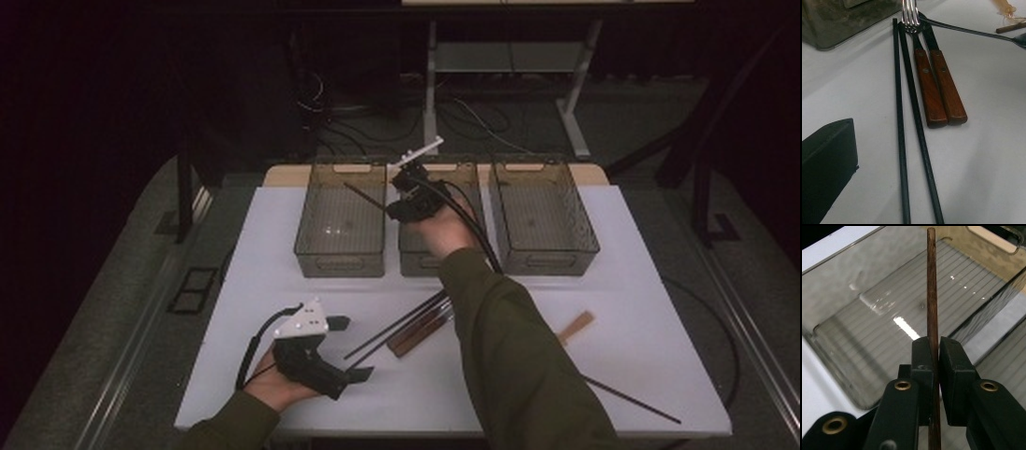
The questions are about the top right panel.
[request] Which is nearest the camera out of the spot at pixel (1025, 200) and the spot at pixel (907, 45)?
[reply] The spot at pixel (1025, 200)
[request] What's the depth to the spot at pixel (819, 25)? Roughly is fine.
[reply] About 20 centimeters
[request] What distance is the spot at pixel (974, 21) from the camera at? Roughly is fine.
[reply] About 30 centimeters
